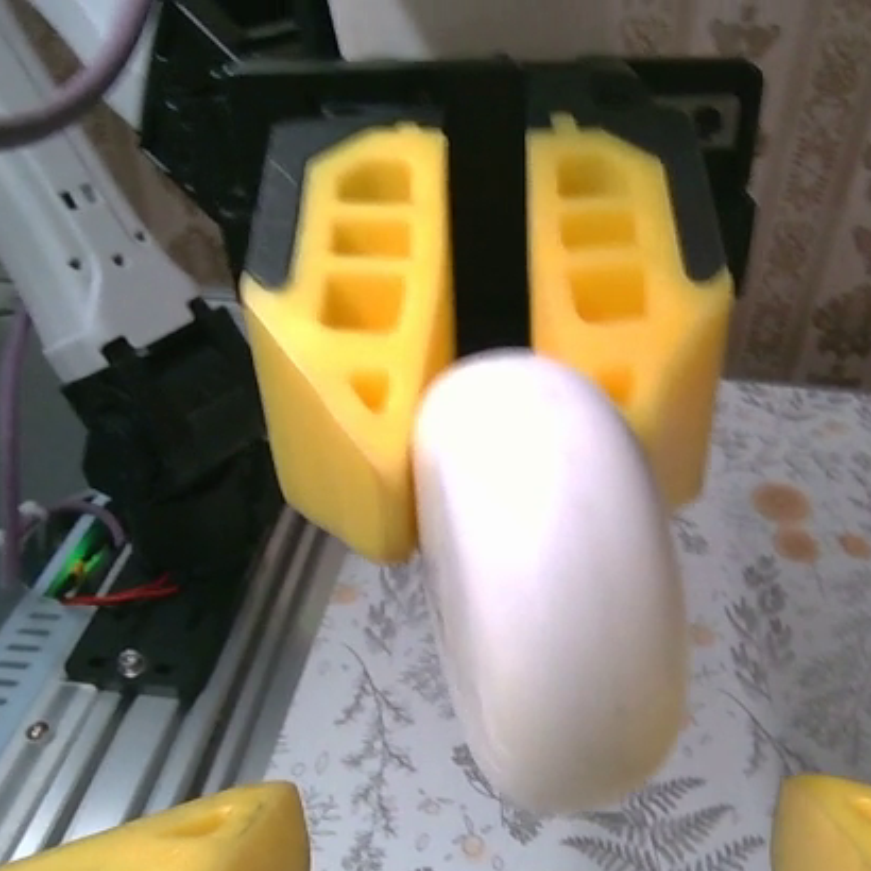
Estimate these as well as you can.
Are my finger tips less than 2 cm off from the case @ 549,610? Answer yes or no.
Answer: no
